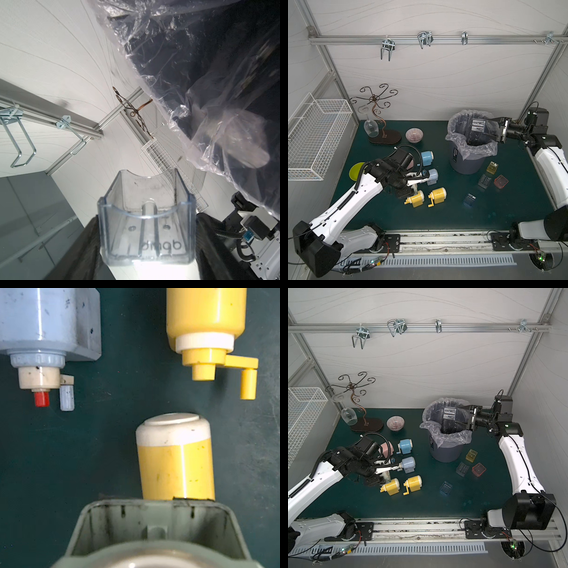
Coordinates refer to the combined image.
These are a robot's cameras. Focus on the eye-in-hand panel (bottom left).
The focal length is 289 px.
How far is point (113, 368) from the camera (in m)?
0.245
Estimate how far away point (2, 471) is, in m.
0.266
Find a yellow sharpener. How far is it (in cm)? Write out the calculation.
Position in the image: (176, 463)
Opposite edges: (139, 460), (212, 455)
Size in the image = √((212 - 139)² + (460 - 455)²) = 73 px
True size ≈ 4.4 cm
Depth = focal length · true size / size in the image = 289 · 4.4 / 73 = 17.4 cm
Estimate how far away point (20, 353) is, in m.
0.174
